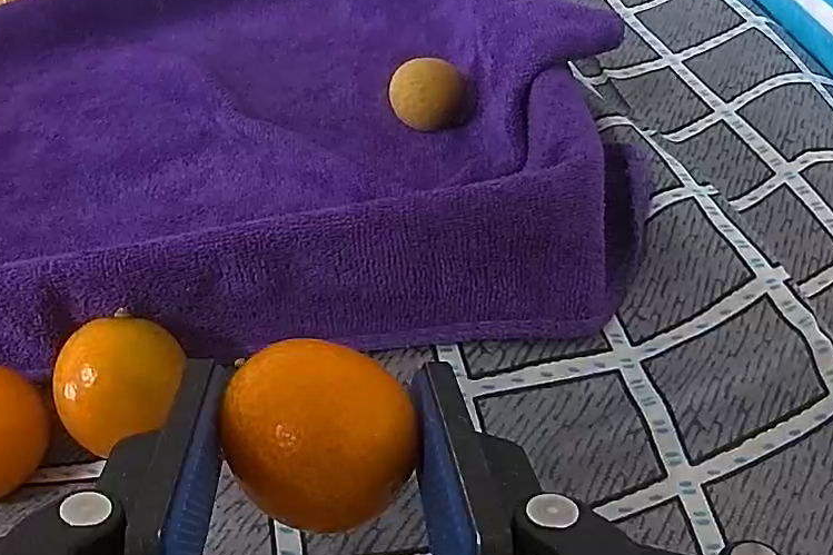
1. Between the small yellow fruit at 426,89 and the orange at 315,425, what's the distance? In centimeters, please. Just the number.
14.2
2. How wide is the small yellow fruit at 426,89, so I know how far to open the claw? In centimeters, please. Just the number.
2.5
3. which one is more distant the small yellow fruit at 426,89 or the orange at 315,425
small yellow fruit
